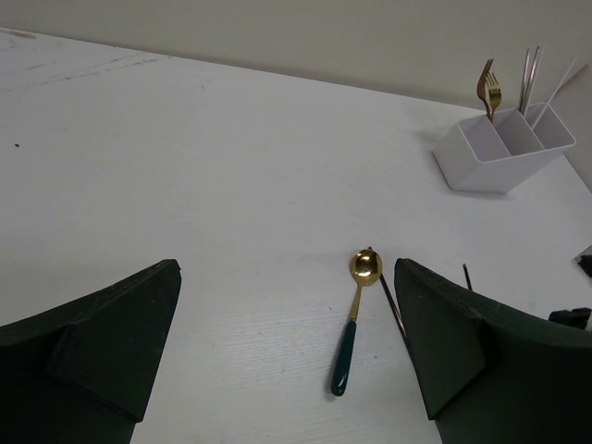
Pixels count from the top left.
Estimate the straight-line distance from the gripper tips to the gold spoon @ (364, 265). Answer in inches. 12.7 in
